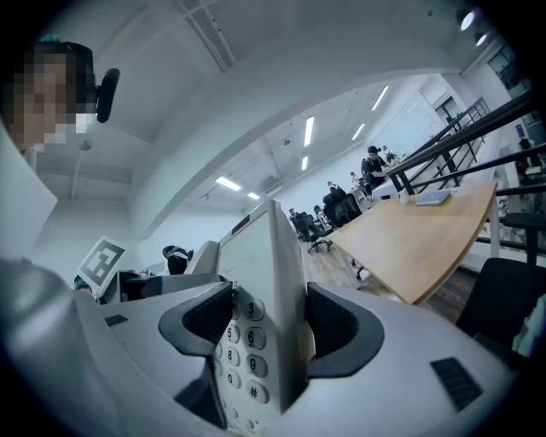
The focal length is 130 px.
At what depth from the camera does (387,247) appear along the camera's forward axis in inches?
19.73

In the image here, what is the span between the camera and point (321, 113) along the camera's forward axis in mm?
3127

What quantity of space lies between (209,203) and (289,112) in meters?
3.976

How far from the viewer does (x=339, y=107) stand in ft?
10.104

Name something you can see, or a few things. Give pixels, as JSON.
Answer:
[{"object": "keypad", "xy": [242, 341]}]

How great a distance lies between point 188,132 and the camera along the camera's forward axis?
142.3 centimetres

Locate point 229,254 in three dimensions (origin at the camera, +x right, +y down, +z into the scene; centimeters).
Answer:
(-4.0, 3.4, 12.0)

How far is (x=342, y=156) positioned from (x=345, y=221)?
5.004 m

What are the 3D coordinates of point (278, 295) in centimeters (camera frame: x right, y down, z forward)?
(0.4, 4.5, 7.0)

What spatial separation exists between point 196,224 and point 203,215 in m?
0.510

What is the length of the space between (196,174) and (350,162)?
611.8 centimetres

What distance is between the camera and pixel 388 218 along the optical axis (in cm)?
76.1

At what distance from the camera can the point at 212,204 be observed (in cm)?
446.9

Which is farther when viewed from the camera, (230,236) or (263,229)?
(230,236)

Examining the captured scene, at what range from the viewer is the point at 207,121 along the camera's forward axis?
136.8 centimetres

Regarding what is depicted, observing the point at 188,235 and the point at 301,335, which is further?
the point at 188,235

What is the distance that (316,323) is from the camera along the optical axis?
6.7 cm

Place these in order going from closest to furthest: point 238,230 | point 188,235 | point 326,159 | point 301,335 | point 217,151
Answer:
1. point 301,335
2. point 238,230
3. point 217,151
4. point 188,235
5. point 326,159
